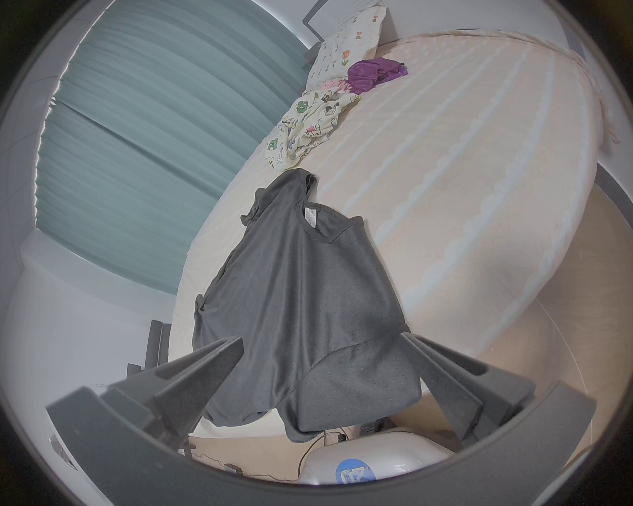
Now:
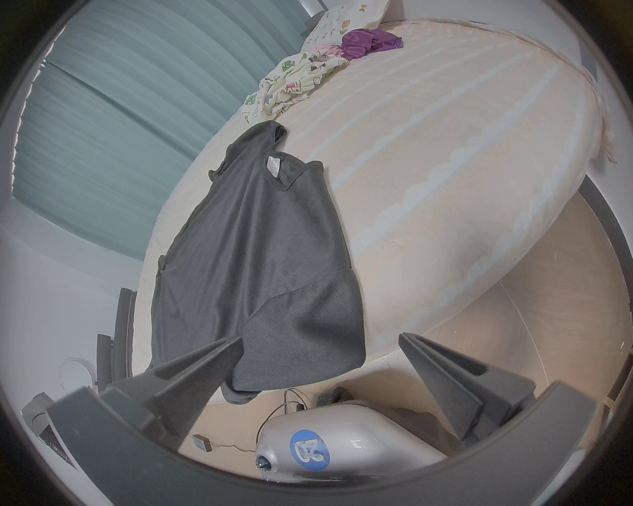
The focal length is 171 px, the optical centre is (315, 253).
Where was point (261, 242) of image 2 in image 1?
[313, 296]
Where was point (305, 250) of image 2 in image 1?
[360, 307]
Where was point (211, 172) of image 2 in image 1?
[243, 217]
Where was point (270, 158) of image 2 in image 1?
[306, 209]
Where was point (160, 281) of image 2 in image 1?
[199, 321]
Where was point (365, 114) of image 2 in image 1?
[392, 160]
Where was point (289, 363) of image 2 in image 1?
[353, 406]
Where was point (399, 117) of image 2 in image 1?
[426, 163]
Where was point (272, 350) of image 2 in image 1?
[335, 395]
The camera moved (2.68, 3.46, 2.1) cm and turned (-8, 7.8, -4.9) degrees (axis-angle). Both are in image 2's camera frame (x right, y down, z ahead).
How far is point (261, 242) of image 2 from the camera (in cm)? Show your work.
Match in image 1: (313, 296)
Lens distortion: small
Without the rotation = (313, 296) rotated by (8, -7.8, 4.9) degrees = (287, 270)
Shift in y = 270 - 242 = 28 px
Pixels from centre = 270 - 253 = 17 px
Depth = (focal length * move down - pixels from centre * move ahead) / shift = (171 * 3.46 - 17 * 2.1) / 28 = (591.66 - 35.7) / 28 = 555.96 / 28 = 19.9 cm
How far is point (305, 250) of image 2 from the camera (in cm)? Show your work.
Match in image 1: (360, 307)
Lens distortion: small
Without the rotation = (360, 307) rotated by (8, -7.8, 4.9) degrees = (331, 283)
Shift in y = 283 - 250 = 33 px
Pixels from centre = 283 - 253 = 30 px
Depth = (focal length * move down - pixels from centre * move ahead) / shift = (171 * 3.46 - 30 * 2.1) / 33 = (591.66 - 63) / 33 = 528.66 / 33 = 16.0 cm
